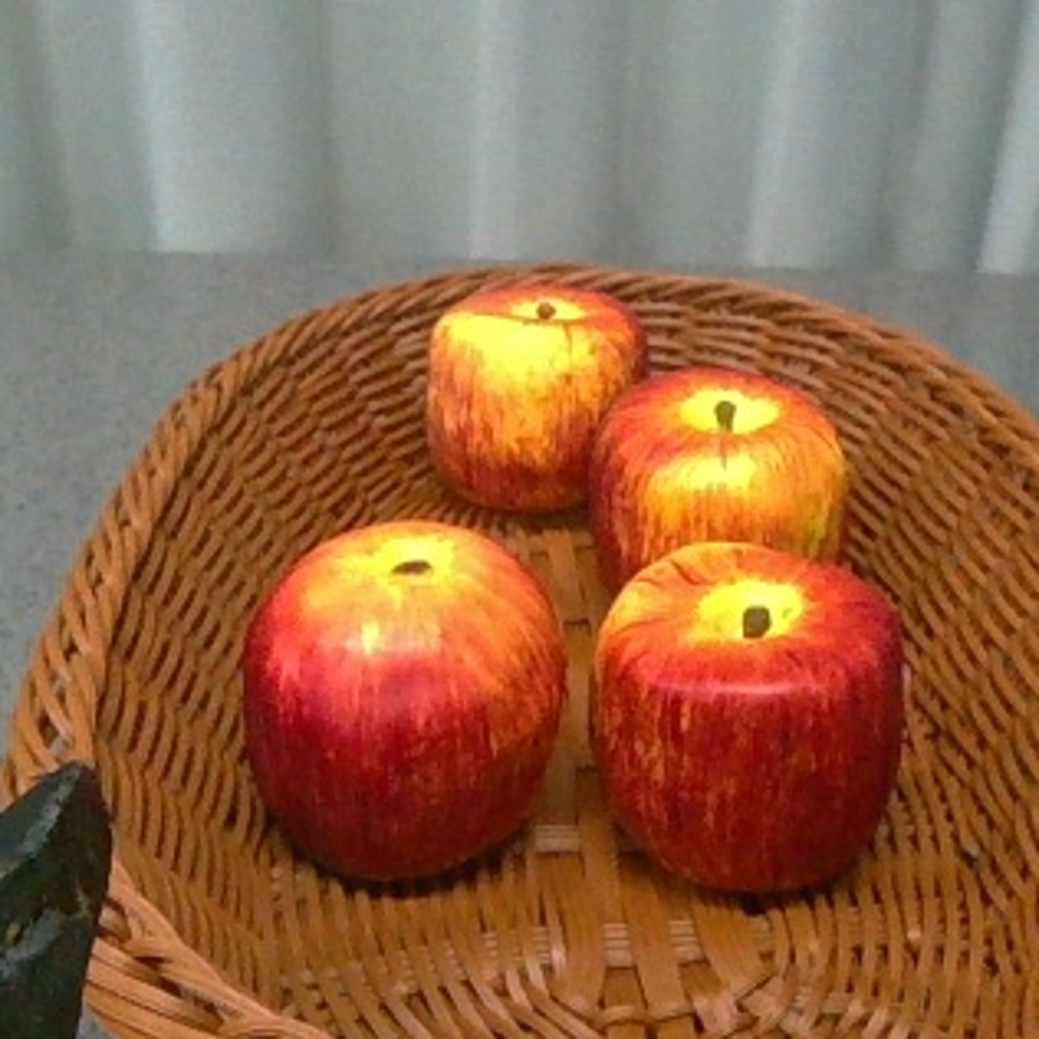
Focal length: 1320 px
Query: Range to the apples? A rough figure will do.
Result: 25 cm.
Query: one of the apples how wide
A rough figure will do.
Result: 6 cm.
